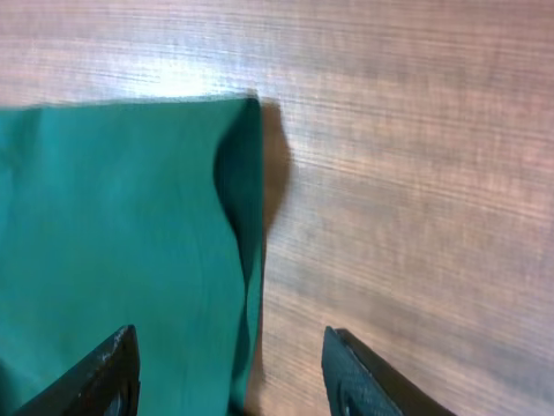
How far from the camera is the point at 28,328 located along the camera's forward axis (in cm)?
19.7

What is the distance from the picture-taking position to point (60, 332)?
0.192 meters

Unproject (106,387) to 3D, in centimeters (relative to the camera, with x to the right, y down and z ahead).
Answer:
(-3.2, 3.4, 6.7)

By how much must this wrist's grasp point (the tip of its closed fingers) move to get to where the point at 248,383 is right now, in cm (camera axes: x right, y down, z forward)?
(-0.3, 4.5, 7.5)

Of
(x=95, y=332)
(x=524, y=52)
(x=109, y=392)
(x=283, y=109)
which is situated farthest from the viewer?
(x=95, y=332)

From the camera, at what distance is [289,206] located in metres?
0.163

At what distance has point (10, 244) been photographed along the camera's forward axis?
0.215 meters

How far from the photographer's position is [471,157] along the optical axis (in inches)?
5.42

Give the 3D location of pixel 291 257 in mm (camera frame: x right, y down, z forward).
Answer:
(6, 21, 162)

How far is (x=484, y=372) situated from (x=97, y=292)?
0.585ft

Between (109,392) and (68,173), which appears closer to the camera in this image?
(109,392)

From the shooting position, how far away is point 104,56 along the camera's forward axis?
0.206 meters

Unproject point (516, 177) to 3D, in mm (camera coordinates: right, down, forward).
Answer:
(80, -10, 133)

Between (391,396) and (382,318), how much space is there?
0.294ft

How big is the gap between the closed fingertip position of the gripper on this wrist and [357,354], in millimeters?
31

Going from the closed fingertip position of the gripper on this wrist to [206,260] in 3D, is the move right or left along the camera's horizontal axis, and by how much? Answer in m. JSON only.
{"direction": "left", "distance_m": 0.024}

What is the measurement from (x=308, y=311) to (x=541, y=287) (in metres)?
0.080

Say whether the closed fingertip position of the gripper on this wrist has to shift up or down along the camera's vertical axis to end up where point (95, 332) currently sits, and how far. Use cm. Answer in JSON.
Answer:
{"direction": "down", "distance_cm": 3.1}

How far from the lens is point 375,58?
0.492 ft

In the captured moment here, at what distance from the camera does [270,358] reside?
0.544ft

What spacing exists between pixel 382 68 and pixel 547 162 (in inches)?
2.52

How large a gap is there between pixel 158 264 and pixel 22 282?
0.306 ft

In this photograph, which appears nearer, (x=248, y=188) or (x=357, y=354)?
(x=357, y=354)

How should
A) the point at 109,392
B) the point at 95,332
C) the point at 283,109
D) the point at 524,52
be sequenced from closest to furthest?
the point at 109,392
the point at 524,52
the point at 283,109
the point at 95,332

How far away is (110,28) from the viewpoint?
204 millimetres

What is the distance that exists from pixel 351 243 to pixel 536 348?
67 millimetres

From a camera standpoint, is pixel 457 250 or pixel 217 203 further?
pixel 217 203
